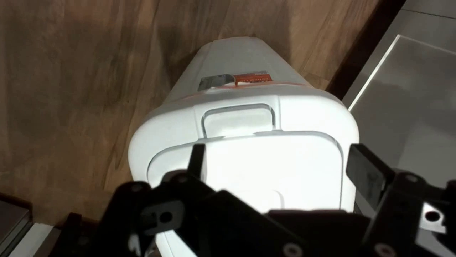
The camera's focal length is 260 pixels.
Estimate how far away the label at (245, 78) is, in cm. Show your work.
Real size: about 11.1 cm
Edges: (200, 84), (270, 75)
Size in the image = sqrt((270 - 200)^2 + (84 - 75)^2) = 71 px
Depth = focal length * real size / size in the image = 260 * 11.1 / 71 = 40.6 cm
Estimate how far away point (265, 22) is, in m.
0.81
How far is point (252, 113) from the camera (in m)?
0.31
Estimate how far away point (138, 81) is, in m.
0.91
